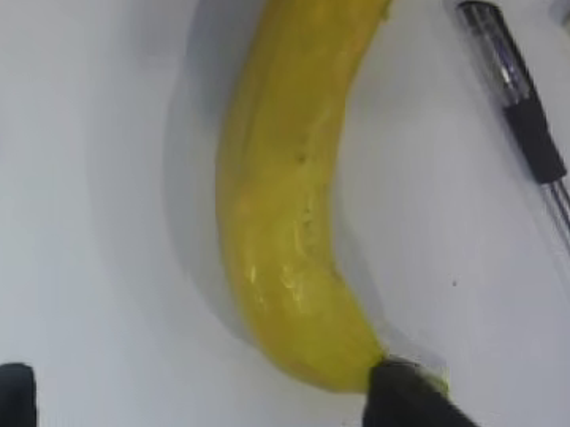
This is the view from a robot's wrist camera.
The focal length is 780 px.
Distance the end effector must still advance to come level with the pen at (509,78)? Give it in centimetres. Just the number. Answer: 16.3
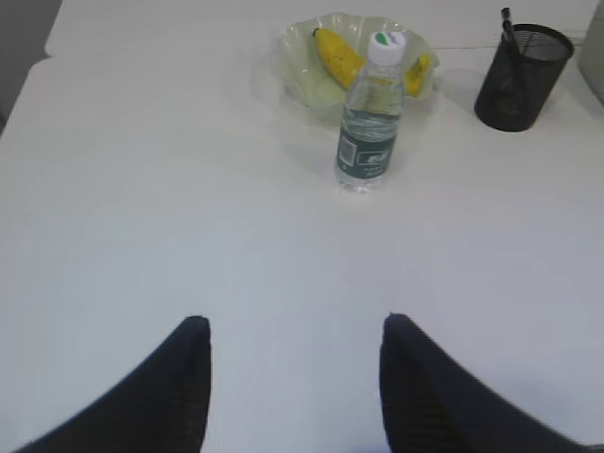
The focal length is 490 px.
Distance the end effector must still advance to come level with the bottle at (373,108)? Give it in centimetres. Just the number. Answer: 37.8
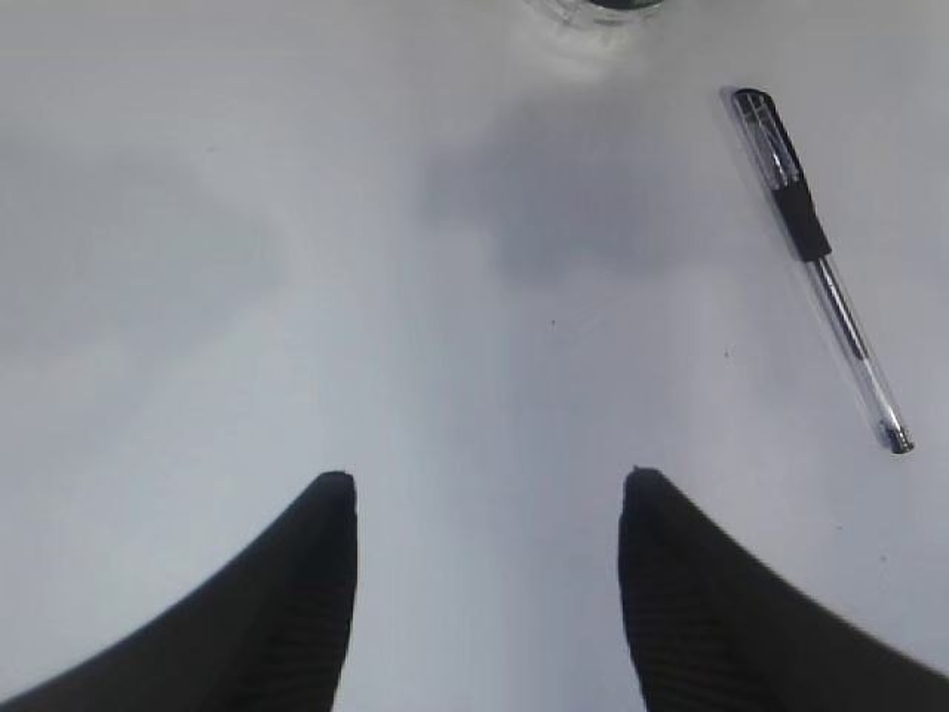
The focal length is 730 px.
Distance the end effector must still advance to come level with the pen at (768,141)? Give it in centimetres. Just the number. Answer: 17.6
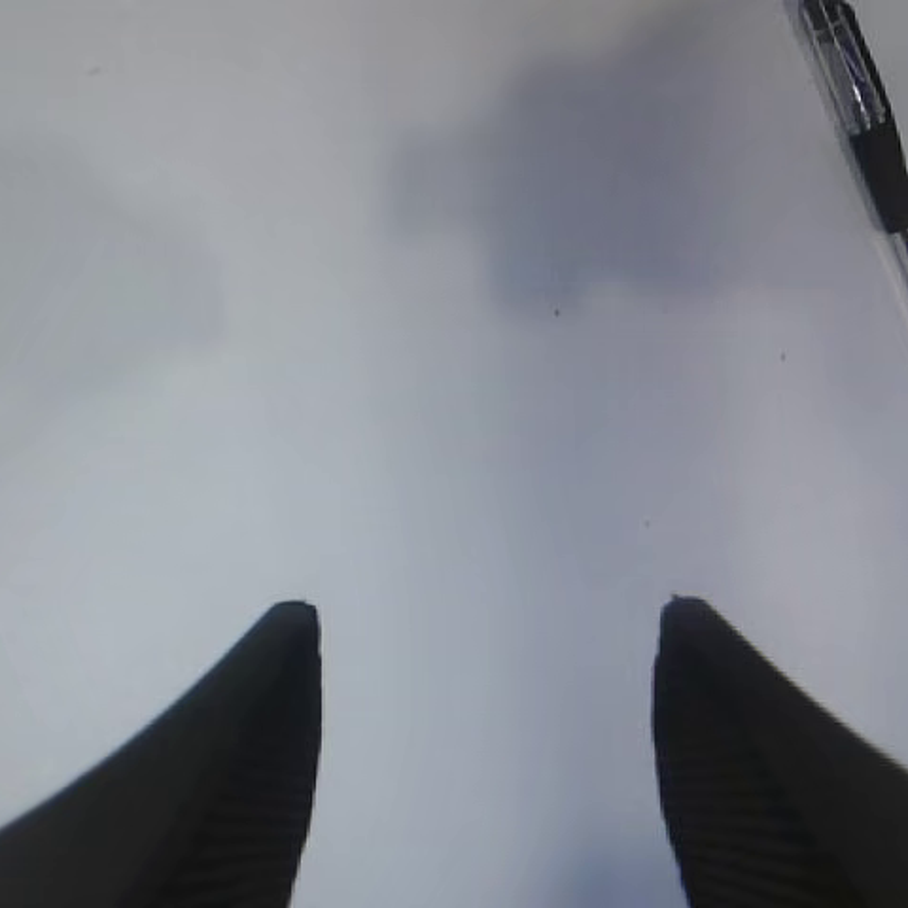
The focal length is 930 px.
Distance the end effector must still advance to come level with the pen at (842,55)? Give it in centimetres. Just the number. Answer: 17.3
